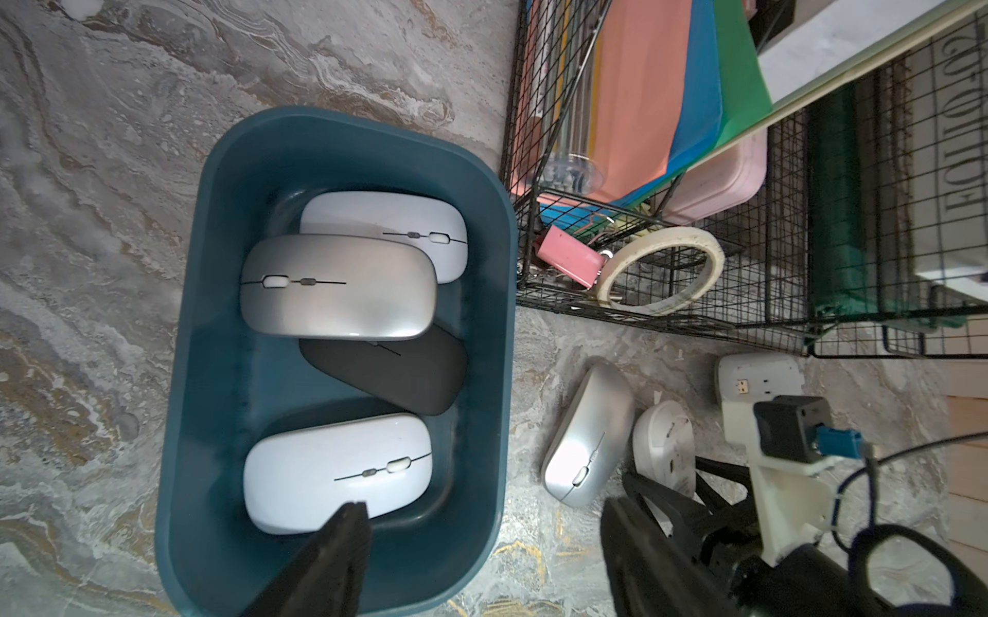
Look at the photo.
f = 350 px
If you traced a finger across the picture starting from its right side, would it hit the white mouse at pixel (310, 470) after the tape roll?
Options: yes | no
yes
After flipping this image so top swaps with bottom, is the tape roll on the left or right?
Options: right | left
right
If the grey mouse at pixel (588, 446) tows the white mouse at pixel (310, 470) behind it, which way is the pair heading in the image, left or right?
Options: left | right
right
